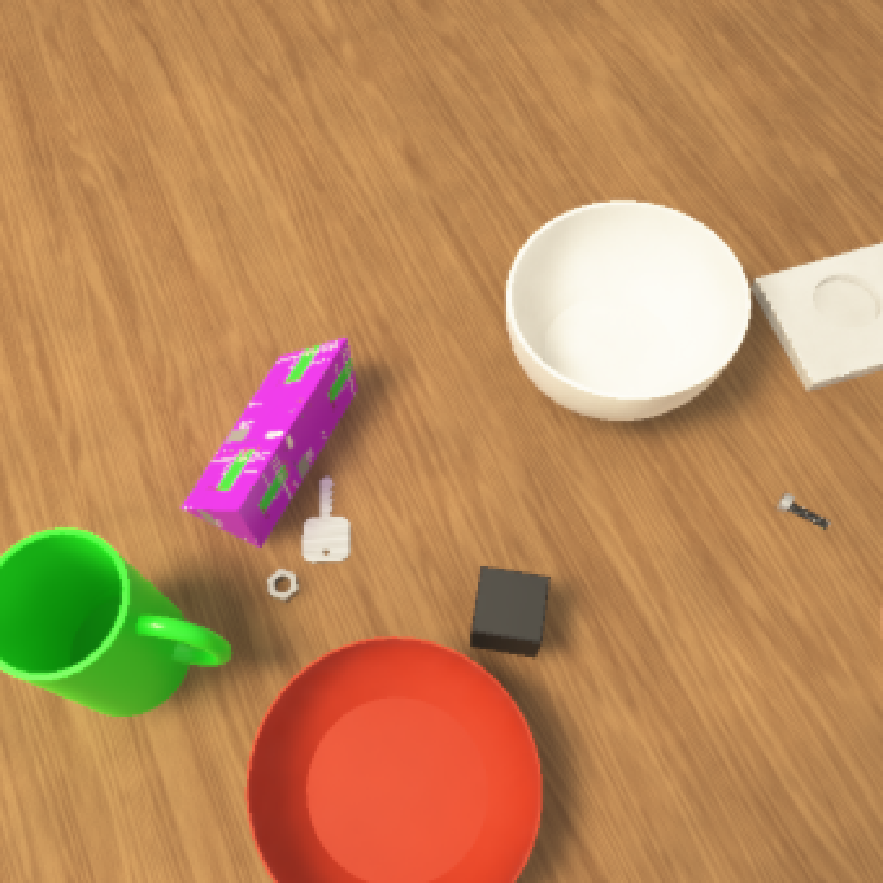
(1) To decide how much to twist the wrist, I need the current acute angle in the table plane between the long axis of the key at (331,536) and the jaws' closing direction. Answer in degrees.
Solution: 90°
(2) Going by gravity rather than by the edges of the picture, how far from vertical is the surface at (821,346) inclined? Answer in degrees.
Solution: 90°
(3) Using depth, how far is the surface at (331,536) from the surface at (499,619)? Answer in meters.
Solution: 0.116 m
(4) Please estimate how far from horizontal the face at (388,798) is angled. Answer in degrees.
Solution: 0°
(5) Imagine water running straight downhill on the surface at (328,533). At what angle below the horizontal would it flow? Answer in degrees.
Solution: 0°
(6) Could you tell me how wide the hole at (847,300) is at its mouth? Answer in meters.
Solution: 0.039 m
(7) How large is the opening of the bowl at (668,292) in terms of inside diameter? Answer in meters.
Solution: 0.127 m
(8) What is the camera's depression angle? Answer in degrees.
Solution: 63°
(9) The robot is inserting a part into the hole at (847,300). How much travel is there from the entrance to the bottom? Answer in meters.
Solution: 0.007 m
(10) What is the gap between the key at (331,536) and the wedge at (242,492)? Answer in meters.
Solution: 0.011 m
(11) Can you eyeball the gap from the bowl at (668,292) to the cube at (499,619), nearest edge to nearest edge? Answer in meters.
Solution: 0.098 m
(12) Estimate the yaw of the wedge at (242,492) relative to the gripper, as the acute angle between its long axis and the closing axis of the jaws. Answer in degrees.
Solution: 61°
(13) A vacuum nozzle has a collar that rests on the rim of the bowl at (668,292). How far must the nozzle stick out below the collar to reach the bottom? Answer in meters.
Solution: 0.058 m
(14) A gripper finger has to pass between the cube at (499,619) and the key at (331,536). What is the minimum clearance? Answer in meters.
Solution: 0.077 m
